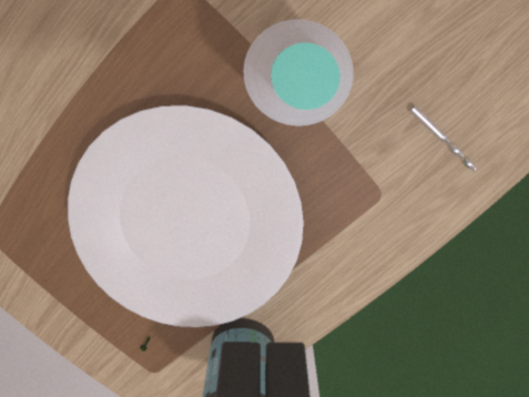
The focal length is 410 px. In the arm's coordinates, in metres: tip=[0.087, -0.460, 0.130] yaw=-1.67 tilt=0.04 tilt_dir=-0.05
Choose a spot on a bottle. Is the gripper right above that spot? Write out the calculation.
Bottle: pixel (298, 72)
Where the gripper would land: (264, 158)
Gap right in the picture ≈ 0.014 m
Gap up in the picture ≈ 0.067 m
Picture right, in the arm's axes = (cos(yaw), sin(yaw)) = (cos(-1.67), sin(-1.67)) = (-0.099, -0.995)
Picture up, in the arm's axes = (-sin(yaw), cos(yaw)) = (0.995, -0.099)
Move = gap right · picture right + gap up · picture up = 0.014 · (-0.099, -0.995) + 0.067 · (0.995, -0.099) = (0.065, -0.021) m
Goal = tip + move = (0.087, -0.460) + (0.065, -0.021) = (0.152, -0.481) m
Distance to move = √(0.065² + (-0.021)²) = 0.068 m
Lined up (within 0.02 m)? 0.068 ≥ 0.02, so no
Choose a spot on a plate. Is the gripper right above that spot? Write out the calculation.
Plate: pixel (185, 216)
Where the gripper would land: (264, 158)
Gap right in the picture ≈ -0.064 m
Gap up in the picture ≈ -0.052 m
Picture right, in the arm's axes = (cos(yaw), sin(yaw)) = (cos(-1.67), sin(-1.67)) = (-0.099, -0.995)
Picture up, in the arm's axes = (-sin(yaw), cos(yaw)) = (0.995, -0.099)
Move = gap right · picture right + gap up · picture up = -0.064 · (-0.099, -0.995) + (-0.052) · (0.995, -0.099) = (-0.045, 0.069) m
Goal = tip + move = (0.087, -0.460) + (-0.045, 0.069) = (0.042, -0.391) m
Distance to move = √((-0.045)² + 0.069²) = 0.082 m
Lined up (within 0.02 m)? 0.082 ≥ 0.02, so no
